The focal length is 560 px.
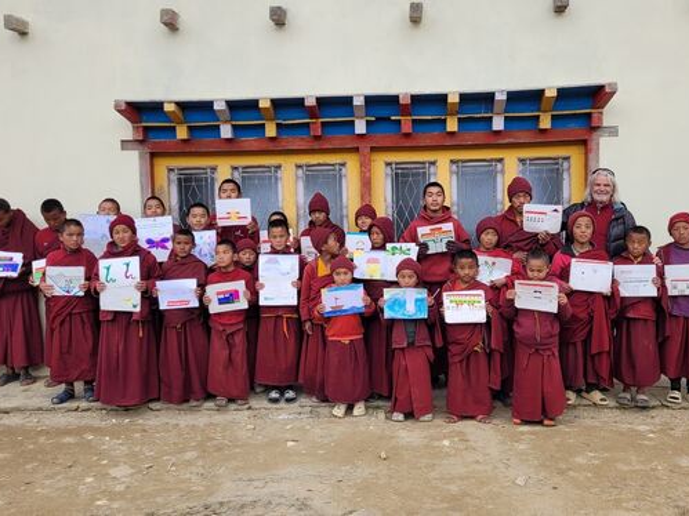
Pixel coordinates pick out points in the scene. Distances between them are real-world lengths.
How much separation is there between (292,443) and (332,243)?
5.00 feet

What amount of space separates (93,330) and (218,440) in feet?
5.38

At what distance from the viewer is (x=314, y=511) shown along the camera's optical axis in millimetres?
2966

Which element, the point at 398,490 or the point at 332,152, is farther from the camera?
the point at 332,152

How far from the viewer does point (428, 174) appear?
5.67m

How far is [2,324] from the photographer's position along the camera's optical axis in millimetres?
5492

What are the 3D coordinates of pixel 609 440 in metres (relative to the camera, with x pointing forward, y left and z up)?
(3.76, -1.82, -1.25)

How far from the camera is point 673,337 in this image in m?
4.30

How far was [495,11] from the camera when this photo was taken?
17.5ft

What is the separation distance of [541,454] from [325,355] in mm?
1783

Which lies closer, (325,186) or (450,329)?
(450,329)

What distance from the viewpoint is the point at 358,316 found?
4.38 metres

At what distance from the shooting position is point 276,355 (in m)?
4.69

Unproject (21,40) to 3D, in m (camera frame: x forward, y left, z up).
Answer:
(5.86, 3.25, 2.19)

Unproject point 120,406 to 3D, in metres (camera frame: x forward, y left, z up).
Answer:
(4.67, 1.81, -1.20)

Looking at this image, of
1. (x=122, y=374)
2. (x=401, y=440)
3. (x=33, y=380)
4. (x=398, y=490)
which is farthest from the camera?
(x=33, y=380)

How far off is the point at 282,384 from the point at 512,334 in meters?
1.91

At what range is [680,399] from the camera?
4382 mm

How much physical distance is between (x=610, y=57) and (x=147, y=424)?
5.22 meters

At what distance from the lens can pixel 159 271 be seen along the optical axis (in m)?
4.68

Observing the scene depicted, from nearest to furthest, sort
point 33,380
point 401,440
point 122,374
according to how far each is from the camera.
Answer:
point 401,440
point 122,374
point 33,380

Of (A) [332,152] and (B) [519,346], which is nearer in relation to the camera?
(B) [519,346]

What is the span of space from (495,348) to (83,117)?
4596mm
